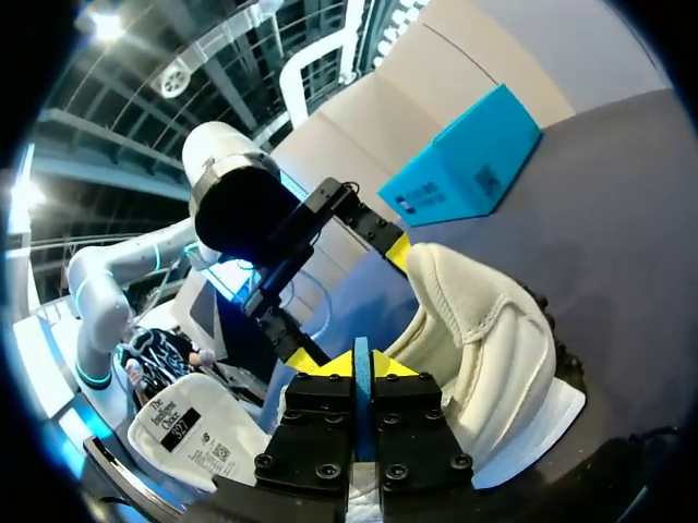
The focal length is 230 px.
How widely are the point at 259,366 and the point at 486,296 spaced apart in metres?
2.434

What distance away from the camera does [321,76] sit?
4045 mm

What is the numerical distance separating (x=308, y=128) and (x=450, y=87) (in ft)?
4.560

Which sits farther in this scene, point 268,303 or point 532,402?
point 268,303

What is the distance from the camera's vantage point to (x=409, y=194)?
0.482 m

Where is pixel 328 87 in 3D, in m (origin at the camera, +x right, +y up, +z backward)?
(-0.892, 4.499, -4.380)

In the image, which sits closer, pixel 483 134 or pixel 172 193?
pixel 483 134

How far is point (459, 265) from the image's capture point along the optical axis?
0.255 feet

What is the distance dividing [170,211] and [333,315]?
5.844 meters

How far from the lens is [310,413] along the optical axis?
2.75 inches

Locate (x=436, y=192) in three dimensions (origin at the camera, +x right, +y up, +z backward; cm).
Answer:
(13.2, 13.9, -39.0)

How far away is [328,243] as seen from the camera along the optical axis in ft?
6.575

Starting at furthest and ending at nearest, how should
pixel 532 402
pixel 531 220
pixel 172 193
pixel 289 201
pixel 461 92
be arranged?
1. pixel 172 193
2. pixel 461 92
3. pixel 531 220
4. pixel 289 201
5. pixel 532 402

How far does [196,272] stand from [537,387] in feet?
9.136

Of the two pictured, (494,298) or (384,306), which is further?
(384,306)

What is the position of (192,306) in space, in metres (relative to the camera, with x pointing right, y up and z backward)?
(-2.004, -0.451, -2.102)

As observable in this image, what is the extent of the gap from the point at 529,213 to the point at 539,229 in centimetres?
4.7

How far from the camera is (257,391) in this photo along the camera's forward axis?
80.37 inches

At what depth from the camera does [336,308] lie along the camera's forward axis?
66.0 centimetres

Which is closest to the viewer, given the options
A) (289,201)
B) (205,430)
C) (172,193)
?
(205,430)

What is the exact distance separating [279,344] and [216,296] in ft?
6.469

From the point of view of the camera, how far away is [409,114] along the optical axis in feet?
6.121

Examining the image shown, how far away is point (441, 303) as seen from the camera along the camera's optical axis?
78mm
